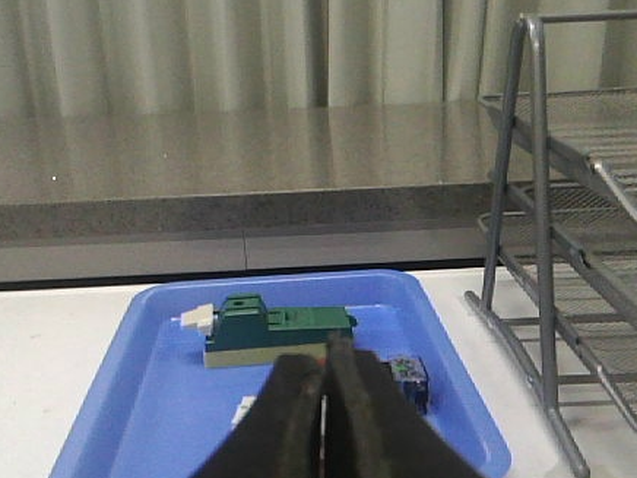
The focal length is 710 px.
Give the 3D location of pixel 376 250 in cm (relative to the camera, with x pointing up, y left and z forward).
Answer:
(-1.3, -6.2, 77.0)

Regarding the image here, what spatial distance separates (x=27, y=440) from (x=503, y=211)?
1.303 ft

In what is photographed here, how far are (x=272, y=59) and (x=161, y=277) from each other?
669 mm

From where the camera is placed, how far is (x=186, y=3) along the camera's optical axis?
1.296 m

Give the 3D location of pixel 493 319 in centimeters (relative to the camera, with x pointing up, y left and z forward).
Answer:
(-6.8, -14.8, 60.8)

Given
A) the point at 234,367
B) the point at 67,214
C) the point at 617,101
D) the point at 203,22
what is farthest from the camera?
the point at 203,22

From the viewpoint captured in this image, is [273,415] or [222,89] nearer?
[273,415]

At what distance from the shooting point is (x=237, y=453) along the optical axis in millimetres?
87

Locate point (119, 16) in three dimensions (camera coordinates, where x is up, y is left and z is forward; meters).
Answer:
(0.396, 0.355, 1.282)

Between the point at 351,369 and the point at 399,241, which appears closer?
the point at 351,369

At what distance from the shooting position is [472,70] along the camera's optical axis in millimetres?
1307

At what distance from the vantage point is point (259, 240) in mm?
758

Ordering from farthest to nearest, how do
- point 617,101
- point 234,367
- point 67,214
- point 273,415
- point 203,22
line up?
point 203,22 → point 67,214 → point 617,101 → point 234,367 → point 273,415

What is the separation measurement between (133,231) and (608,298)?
487 millimetres

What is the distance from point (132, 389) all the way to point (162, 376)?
3.6 cm

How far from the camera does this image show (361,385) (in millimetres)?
105

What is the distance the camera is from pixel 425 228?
0.760 metres

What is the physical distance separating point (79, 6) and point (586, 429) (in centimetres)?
112.8

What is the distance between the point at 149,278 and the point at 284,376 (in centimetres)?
68.3

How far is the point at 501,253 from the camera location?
1.998 ft

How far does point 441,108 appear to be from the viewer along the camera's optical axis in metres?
1.242

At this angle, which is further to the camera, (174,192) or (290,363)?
(174,192)

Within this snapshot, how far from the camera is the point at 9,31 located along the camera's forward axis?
126.7 centimetres
